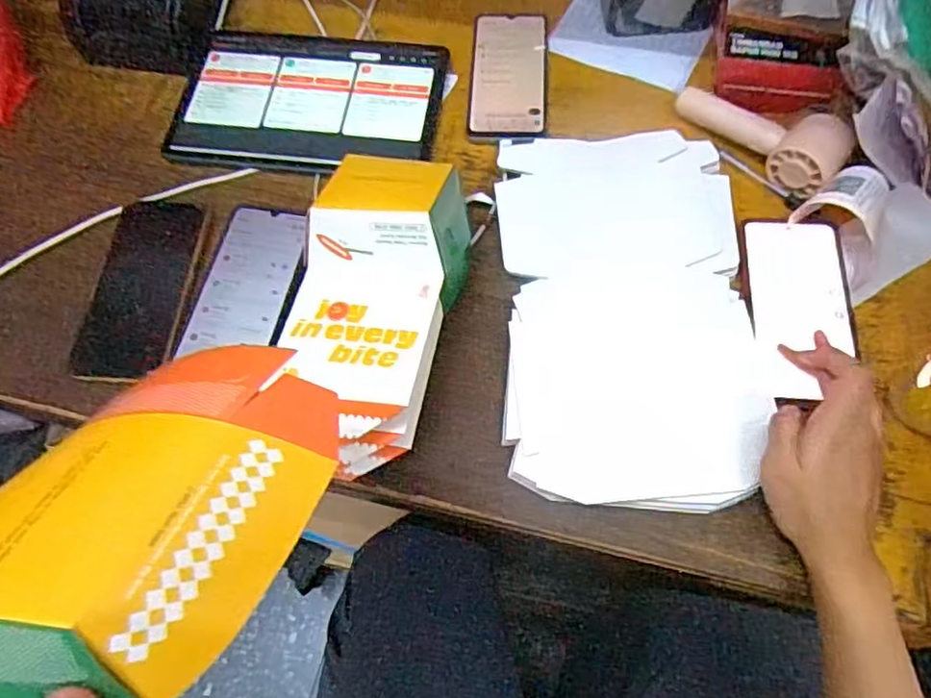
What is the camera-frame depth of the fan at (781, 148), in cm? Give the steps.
Edges: (675, 110), (855, 144)
Physical size parallel to the image plane ≈ 16.0 cm
Size in the image = √((855 − 675)² + (144 − 110)²) = 183 px
Focal length ≈ 660 px
Distance = focal length × physical size / size in the image = 660 × 16.0 / 183 = 57.7 cm
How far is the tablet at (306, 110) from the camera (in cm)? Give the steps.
Edges: (182, 92), (440, 112)
Physical size parallel to the image plane ≈ 24.9 cm
Size in the image = √((440 − 182)² + (112 − 92)²) = 259 px
Distance = focal length × physical size / size in the image = 660 × 24.9 / 259 = 63.5 cm
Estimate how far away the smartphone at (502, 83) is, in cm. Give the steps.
Edges: (508, 14), (506, 138)
Physical size parallel to the image plane ≈ 12.2 cm
Size in the image = √((508 − 506)² + (138 − 14)²) = 124 px
Distance = focal length × physical size / size in the image = 660 × 12.2 / 124 = 64.9 cm
